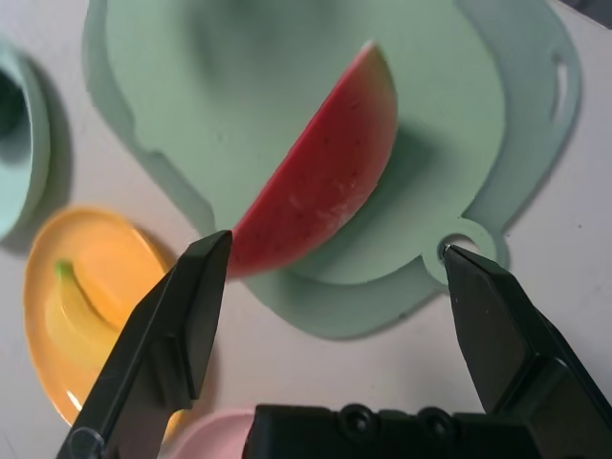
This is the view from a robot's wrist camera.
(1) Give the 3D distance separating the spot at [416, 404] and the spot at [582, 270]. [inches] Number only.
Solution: 4.3
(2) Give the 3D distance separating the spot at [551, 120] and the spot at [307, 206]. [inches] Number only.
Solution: 4.5
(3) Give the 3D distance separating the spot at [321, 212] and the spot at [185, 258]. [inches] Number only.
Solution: 3.5
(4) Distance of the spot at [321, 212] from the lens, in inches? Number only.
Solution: 7.0
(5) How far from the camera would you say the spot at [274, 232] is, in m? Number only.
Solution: 0.176
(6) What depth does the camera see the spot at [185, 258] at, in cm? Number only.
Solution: 10.0
